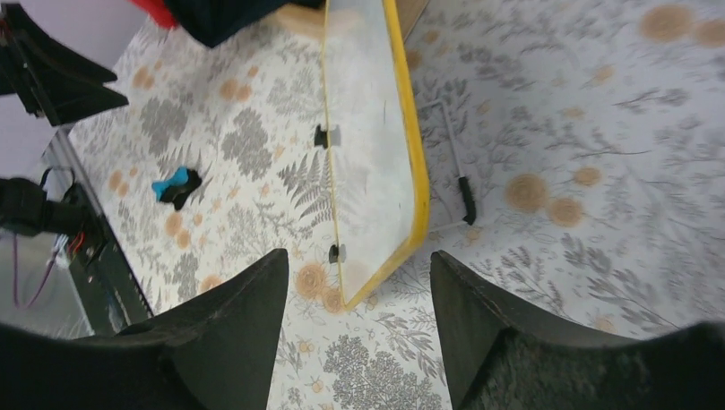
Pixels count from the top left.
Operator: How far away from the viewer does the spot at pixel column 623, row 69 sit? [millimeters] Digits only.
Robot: 370
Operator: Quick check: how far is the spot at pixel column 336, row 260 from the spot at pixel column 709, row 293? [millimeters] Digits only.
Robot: 335
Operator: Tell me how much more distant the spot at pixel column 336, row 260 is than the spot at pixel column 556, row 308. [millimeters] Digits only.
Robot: 101
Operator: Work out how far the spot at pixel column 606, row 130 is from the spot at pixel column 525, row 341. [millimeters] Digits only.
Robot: 372
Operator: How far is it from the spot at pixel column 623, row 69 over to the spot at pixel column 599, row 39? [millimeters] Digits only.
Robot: 41
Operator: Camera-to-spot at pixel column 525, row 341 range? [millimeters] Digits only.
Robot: 64
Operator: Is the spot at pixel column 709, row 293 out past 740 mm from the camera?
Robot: No.
